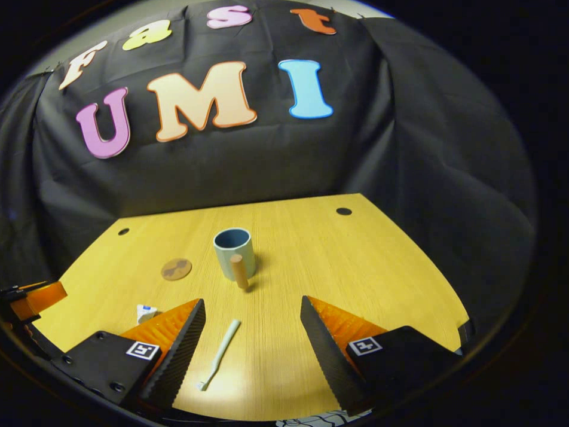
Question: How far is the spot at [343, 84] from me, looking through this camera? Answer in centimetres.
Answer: Roughly 57.4 centimetres.

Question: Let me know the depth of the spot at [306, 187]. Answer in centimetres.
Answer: Roughly 74.5 centimetres.

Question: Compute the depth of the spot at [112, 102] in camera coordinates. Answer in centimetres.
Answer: Roughly 37.0 centimetres.

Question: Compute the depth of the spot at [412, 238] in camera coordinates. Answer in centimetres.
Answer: Roughly 74.1 centimetres.

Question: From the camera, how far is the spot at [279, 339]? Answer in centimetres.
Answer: Roughly 24.1 centimetres.

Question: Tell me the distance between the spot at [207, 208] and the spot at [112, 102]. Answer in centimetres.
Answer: Roughly 66.0 centimetres.

